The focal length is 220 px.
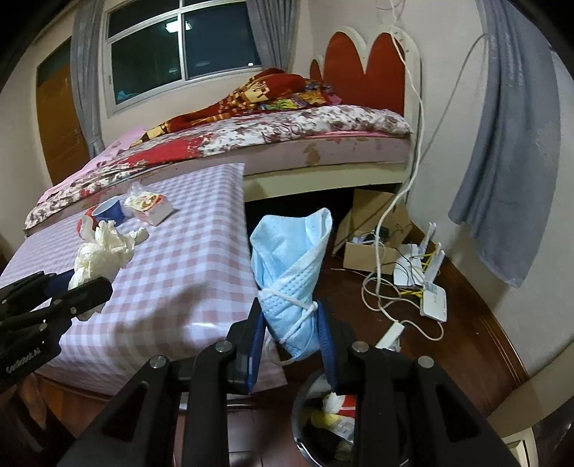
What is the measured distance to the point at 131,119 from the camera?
1438 mm

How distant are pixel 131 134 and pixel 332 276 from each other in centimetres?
185.8

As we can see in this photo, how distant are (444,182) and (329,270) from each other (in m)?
0.569

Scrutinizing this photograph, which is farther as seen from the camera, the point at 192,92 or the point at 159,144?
the point at 192,92

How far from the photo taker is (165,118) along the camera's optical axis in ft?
5.075

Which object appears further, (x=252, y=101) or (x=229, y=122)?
(x=252, y=101)

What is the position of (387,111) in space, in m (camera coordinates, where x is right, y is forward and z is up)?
(0.380, 0.672, 0.527)

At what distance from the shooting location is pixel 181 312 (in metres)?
0.195

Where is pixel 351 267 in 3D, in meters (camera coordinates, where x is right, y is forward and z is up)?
(0.232, 0.793, -0.074)

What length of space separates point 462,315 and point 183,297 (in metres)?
0.838

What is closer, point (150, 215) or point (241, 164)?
point (150, 215)

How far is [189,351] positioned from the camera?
0.182 metres

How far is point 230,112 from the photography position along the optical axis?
1.244m

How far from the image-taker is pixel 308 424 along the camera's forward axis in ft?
1.155

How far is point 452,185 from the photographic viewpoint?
0.612 metres

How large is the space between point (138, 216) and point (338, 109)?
721 mm

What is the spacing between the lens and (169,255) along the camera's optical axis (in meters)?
0.271
